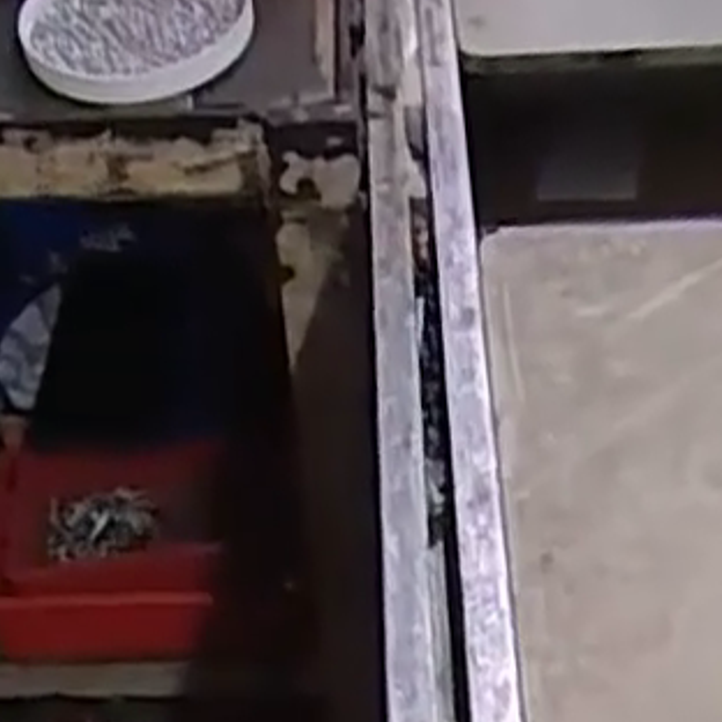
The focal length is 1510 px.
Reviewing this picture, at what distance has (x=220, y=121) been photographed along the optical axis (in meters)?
0.602

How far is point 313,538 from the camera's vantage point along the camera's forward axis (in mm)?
839

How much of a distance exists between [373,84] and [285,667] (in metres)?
0.395

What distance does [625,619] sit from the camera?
46.8 centimetres

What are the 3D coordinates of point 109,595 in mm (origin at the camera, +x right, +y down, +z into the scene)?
(-142, 133, 851)

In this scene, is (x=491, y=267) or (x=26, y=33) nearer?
(x=491, y=267)

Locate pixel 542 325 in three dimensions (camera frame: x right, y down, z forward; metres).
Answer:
(0.064, -0.013, 0.542)

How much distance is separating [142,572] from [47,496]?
10.1 centimetres

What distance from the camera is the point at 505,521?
48.8 cm

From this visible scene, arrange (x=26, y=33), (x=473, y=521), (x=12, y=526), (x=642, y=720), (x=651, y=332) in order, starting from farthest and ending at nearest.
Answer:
(x=12, y=526), (x=26, y=33), (x=651, y=332), (x=473, y=521), (x=642, y=720)

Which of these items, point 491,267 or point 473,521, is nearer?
point 473,521

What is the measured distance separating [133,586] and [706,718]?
46.7 cm

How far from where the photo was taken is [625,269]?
1.834ft

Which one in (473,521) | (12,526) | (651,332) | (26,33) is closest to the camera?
(473,521)

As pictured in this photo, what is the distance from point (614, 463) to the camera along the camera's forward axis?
19.71 inches

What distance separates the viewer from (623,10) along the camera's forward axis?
835 mm

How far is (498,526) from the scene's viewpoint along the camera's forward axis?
1.595ft

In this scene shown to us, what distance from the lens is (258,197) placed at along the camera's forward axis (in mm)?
632

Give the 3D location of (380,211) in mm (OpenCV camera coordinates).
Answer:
(7, -58, 585)

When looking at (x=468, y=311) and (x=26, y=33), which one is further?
(x=26, y=33)

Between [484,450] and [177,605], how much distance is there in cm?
39.6

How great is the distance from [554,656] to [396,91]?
0.893 feet

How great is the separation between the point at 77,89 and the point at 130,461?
348mm
